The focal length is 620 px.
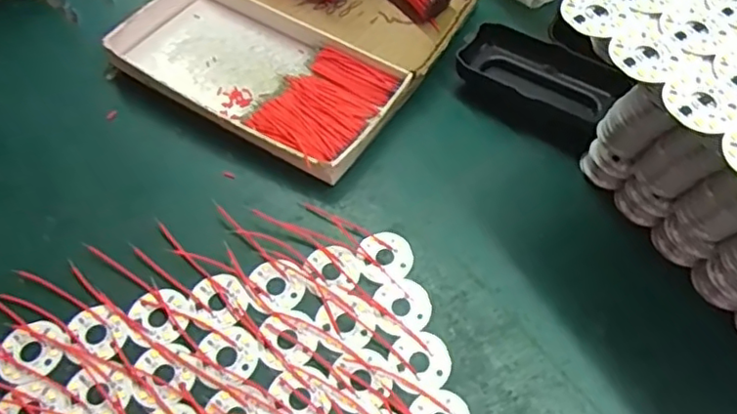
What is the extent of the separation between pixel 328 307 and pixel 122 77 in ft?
0.699

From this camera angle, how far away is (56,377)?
0.314 meters

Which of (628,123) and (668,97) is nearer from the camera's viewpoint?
(668,97)

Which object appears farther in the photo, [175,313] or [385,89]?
[385,89]

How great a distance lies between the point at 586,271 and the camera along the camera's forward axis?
34.4cm

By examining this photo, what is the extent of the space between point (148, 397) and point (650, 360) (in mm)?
251

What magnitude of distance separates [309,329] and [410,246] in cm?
7.2

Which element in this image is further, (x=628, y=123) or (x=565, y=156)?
(x=565, y=156)

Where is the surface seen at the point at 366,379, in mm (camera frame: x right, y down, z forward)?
(0, 85, 312)

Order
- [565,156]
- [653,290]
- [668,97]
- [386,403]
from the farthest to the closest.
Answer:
1. [565,156]
2. [653,290]
3. [386,403]
4. [668,97]

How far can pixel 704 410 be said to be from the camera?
0.306m

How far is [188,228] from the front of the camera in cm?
35.1

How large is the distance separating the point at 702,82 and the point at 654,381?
157 mm

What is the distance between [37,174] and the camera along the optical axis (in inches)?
14.71

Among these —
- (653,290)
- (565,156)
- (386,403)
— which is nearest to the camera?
(386,403)

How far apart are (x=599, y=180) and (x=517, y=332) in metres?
0.112

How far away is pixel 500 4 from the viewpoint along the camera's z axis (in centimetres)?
45.0

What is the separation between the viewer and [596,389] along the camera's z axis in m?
0.311

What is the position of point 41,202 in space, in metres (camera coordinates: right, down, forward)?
(-0.186, -0.003, 0.363)

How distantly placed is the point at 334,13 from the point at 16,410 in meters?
0.307

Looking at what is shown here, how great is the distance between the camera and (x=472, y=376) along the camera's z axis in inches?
12.35

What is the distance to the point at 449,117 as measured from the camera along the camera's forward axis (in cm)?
40.1

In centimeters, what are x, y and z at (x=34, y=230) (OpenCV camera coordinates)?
(-18.3, 1.2, 35.2)
